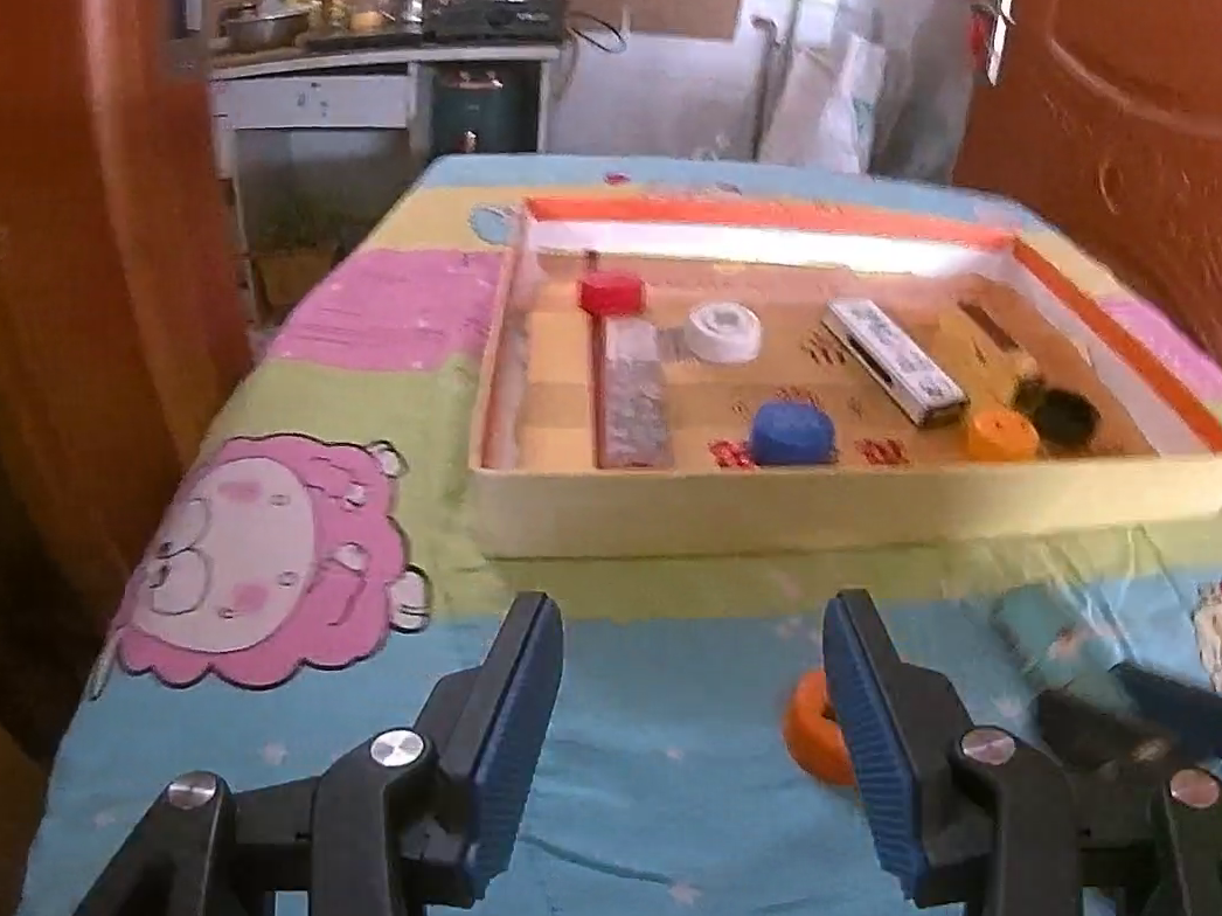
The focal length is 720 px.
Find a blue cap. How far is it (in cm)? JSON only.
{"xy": [785, 432], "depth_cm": 24.3}
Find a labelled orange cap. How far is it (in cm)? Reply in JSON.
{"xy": [999, 432], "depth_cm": 26.0}
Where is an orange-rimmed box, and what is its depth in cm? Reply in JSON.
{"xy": [772, 248], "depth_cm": 39.4}
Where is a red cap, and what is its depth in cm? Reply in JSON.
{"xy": [610, 296], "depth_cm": 30.9}
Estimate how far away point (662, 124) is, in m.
2.023
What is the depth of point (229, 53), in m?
1.371
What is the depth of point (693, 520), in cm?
20.0
